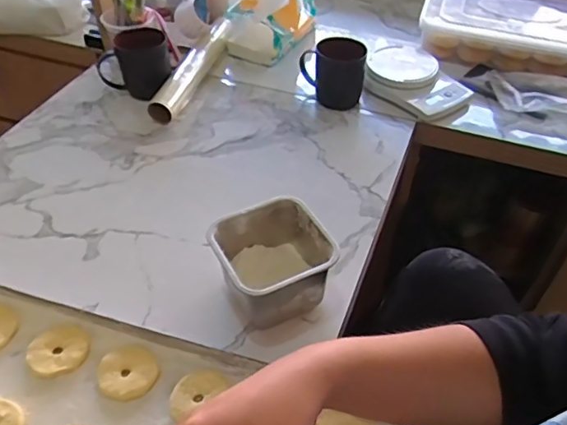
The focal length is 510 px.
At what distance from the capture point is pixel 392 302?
1.809 ft

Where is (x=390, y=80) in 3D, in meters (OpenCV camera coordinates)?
(0.182, -0.223, 0.875)

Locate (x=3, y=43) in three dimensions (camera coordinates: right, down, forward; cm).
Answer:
(-56.9, -34.4, 111.5)

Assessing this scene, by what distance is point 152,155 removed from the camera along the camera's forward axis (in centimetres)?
79.6

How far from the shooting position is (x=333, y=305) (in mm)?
588

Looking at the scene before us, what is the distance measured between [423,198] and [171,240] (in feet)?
1.875

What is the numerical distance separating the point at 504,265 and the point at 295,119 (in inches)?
21.14

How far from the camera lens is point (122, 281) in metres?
0.627

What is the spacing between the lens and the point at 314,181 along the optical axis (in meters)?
0.756

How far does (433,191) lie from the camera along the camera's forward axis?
1031mm

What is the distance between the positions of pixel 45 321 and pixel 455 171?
2.459ft

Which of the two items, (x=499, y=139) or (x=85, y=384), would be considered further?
(x=499, y=139)

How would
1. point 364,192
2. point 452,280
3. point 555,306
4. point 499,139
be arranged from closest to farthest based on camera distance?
point 452,280, point 364,192, point 499,139, point 555,306

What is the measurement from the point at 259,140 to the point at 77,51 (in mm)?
465

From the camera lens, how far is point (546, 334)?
1.163 ft

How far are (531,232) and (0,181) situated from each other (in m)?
0.912

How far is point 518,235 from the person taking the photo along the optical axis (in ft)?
3.242

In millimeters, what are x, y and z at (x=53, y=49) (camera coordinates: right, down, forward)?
(-458, -324, 1083)

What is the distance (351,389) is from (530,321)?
0.515 ft

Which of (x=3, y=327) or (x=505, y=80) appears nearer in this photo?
(x=3, y=327)

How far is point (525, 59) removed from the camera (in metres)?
0.892

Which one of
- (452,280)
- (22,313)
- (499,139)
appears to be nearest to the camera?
(452,280)

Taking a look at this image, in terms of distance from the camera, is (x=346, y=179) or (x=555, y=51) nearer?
(x=346, y=179)
